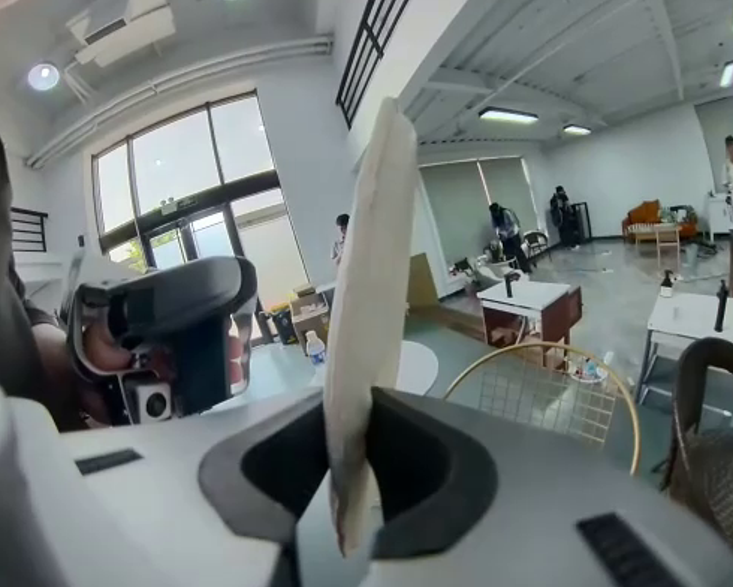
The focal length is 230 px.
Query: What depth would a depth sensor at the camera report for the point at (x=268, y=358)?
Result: 3.03 m
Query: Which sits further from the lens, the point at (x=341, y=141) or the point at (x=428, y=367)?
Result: The point at (x=341, y=141)
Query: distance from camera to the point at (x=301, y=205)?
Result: 3.19 m
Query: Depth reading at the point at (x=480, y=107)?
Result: 2.12 m
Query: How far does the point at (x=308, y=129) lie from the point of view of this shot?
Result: 3.02 m
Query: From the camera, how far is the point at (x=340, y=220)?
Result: 2.51 m
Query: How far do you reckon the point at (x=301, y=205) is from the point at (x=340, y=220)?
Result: 1.08 m
